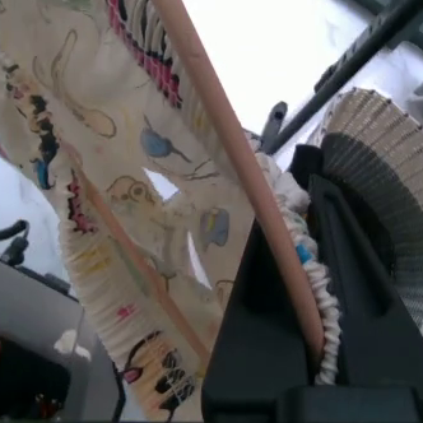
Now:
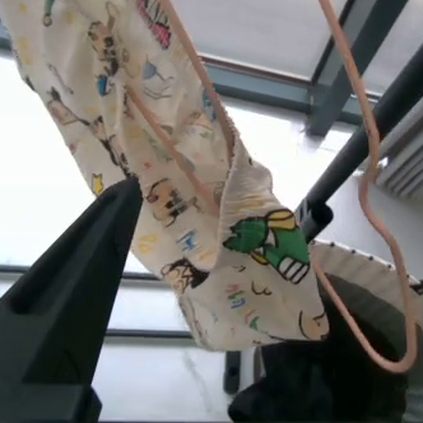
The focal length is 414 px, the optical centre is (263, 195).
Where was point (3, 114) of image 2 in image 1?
out of view
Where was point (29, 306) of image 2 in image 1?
on the gripper
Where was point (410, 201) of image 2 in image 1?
out of view
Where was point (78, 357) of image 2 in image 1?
on the gripper
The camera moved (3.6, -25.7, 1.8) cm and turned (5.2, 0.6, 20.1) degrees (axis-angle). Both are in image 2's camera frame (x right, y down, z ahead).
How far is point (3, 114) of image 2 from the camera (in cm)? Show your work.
Match in image 1: out of view, so can't triangulate
Depth by eye ≈ 105.4 cm
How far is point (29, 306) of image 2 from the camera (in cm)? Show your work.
Match in image 1: it moves with the camera, so can't triangulate
Depth by eye ≈ 12.7 cm
